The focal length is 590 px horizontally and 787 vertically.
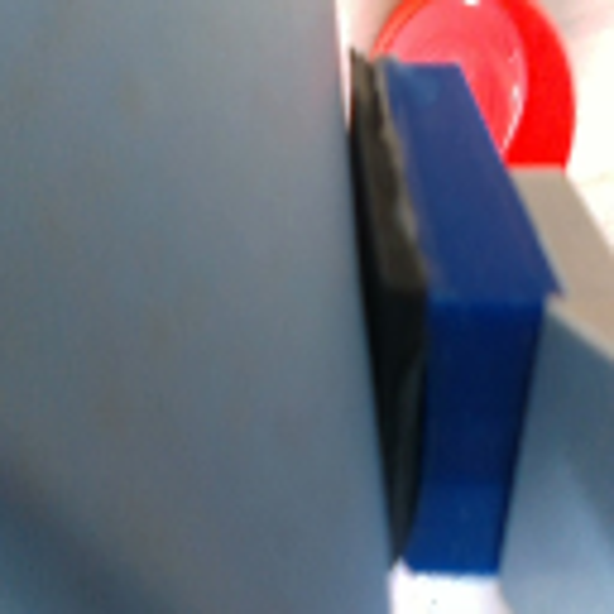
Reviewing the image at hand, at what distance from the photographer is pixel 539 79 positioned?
1.065 feet

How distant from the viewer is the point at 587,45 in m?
0.326

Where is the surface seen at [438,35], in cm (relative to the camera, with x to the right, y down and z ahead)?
(6.9, -10.7, 31.5)

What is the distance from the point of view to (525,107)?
13.04 inches

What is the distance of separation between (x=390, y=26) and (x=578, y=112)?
0.116m

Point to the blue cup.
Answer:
(146, 290)

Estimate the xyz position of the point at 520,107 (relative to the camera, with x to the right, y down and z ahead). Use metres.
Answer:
(0.118, -0.082, 0.332)

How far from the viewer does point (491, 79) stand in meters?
0.326

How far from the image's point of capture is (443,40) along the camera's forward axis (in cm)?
31.6

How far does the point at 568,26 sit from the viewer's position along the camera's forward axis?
32.3 centimetres

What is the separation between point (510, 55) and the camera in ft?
1.055

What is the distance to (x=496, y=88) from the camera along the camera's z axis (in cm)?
32.8
